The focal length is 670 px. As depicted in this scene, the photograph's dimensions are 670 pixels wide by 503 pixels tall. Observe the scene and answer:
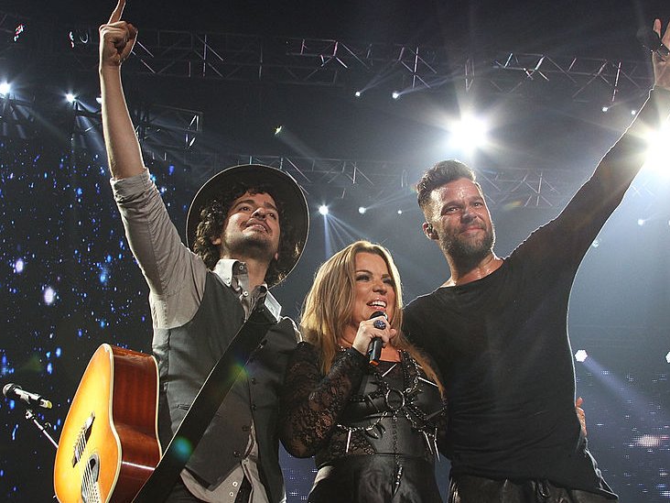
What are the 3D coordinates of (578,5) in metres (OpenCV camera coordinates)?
(2.26, -2.27, 6.13)

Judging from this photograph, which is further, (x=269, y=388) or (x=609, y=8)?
(x=609, y=8)

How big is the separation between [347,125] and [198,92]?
5.99 feet

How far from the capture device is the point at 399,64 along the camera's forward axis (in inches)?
281

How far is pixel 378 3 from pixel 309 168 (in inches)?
129

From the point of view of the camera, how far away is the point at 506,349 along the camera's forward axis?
2273 millimetres

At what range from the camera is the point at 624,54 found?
22.7 ft

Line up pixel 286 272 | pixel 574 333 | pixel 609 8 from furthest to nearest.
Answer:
pixel 574 333, pixel 609 8, pixel 286 272

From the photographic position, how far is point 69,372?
750 cm

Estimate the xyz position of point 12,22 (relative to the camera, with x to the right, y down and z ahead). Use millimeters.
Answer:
(-3206, -2277, 6791)

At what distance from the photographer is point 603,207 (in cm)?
243

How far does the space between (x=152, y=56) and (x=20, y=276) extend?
2.64 m

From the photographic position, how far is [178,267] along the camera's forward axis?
2118 mm

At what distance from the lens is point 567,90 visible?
732 cm

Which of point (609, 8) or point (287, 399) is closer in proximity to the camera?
point (287, 399)

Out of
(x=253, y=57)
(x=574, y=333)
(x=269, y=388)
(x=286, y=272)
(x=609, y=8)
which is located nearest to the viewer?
(x=269, y=388)

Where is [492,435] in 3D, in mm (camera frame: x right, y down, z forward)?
(509, 593, 2143)

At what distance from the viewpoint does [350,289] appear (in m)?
2.75

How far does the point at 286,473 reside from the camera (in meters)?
8.61

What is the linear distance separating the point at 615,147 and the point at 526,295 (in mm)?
643

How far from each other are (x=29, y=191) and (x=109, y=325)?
71.6 inches

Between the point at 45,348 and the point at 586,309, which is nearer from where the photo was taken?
the point at 45,348

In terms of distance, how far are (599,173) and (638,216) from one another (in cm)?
858
